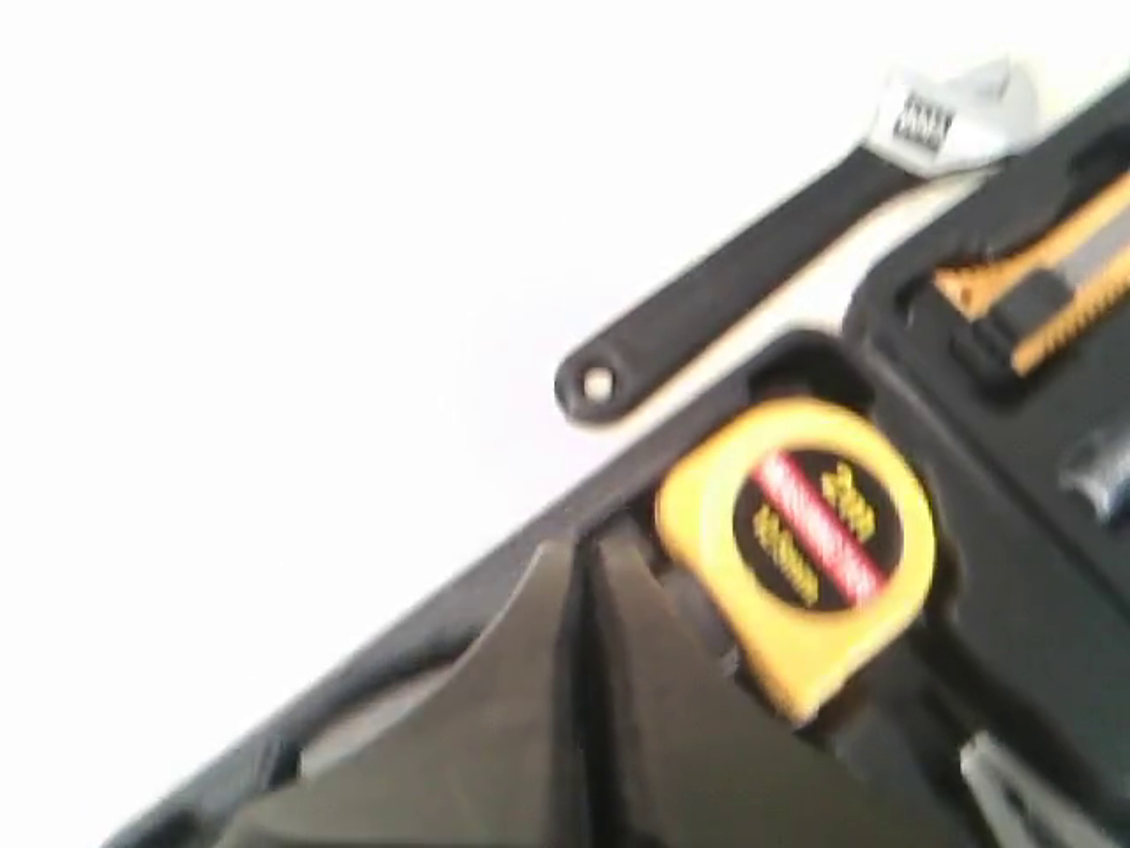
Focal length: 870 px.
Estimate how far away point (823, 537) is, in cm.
21.6
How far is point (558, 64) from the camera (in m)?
0.288
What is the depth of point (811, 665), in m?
0.207
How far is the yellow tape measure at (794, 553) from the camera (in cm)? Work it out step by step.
Actual size ≈ 6.1 cm
Edges: (719, 605), (913, 472)
Apparent size = sqrt((913 - 719)^2 + (605 - 472)^2) = 235 px
Distance from the camera = focal length * actual size / apparent size = 870 * 6.1 / 235 = 22.6 cm
